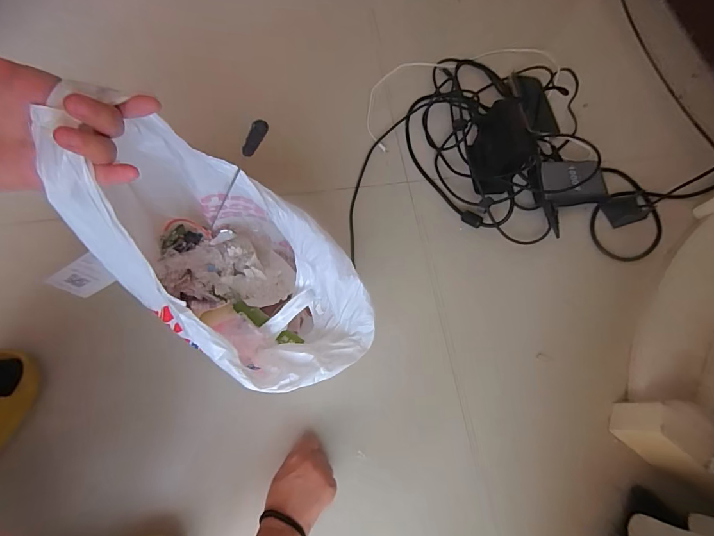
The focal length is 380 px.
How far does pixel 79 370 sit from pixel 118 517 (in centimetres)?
21.0

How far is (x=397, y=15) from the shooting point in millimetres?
1786

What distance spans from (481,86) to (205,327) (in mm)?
758

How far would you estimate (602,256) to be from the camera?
663 mm

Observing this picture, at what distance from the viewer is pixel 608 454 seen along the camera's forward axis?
542mm

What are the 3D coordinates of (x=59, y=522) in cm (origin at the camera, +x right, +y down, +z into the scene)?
(-35.9, 30.7, 45.3)

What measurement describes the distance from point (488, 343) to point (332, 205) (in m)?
0.361

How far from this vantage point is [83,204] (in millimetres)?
242

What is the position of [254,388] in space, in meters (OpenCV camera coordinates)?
(-0.095, 0.112, 0.348)

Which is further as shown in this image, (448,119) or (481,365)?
(448,119)

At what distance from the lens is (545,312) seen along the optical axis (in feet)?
2.067

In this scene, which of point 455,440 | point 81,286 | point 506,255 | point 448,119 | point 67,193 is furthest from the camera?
point 448,119

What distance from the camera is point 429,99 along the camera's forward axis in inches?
29.77

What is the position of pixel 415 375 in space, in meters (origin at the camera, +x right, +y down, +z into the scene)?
(0.097, 0.179, 0.626)

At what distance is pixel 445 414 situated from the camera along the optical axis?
592 mm

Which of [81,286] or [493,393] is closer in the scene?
[81,286]

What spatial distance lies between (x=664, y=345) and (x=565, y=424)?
0.204 metres

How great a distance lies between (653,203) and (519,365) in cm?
38.9

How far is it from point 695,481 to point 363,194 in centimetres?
62.3

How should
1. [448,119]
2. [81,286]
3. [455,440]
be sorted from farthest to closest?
[448,119], [455,440], [81,286]

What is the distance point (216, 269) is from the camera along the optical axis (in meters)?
0.467

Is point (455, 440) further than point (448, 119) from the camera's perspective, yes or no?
No

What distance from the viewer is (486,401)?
23.14 inches
